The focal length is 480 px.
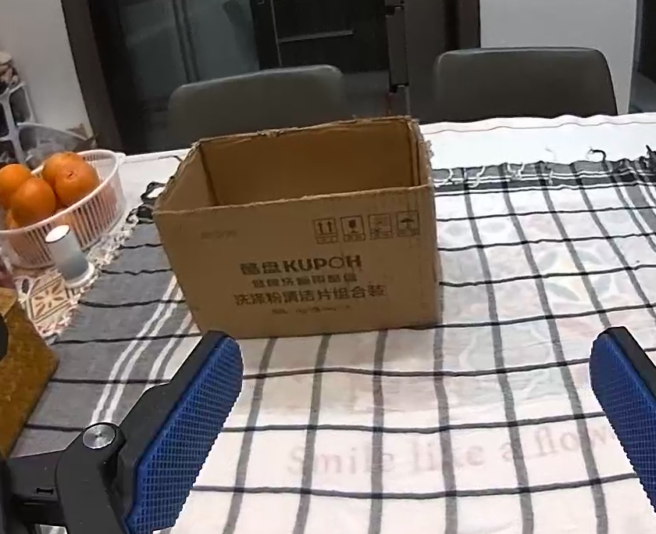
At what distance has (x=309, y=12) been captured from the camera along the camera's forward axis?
10.599 ft

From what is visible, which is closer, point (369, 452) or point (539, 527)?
point (539, 527)

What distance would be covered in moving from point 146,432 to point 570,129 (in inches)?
32.89

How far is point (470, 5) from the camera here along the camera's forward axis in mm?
1369

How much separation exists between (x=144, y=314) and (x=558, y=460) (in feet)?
1.438

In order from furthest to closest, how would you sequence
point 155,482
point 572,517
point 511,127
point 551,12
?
point 551,12, point 511,127, point 572,517, point 155,482

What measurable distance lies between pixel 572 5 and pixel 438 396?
1.536 m

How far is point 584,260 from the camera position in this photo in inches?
18.45

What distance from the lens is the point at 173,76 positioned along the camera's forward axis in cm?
176.1

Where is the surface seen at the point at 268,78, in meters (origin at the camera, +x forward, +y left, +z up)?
(0.854, 0.121, 0.347)

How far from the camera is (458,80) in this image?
0.834 m

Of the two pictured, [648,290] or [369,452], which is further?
[648,290]

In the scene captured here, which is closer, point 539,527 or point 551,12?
point 539,527

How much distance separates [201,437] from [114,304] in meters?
0.501

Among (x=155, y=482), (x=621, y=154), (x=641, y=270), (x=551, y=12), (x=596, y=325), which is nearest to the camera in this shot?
(x=155, y=482)

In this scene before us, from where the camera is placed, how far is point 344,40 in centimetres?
329.1

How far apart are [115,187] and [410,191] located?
53.0 cm

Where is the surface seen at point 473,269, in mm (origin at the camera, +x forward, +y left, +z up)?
(495, -153, -4)

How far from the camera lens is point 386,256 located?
389mm

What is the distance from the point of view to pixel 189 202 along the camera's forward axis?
45.8 cm

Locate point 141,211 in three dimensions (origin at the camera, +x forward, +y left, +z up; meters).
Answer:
(0.708, 0.292, 0.077)

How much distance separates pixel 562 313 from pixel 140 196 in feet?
2.151

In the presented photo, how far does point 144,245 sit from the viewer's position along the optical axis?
2.090ft
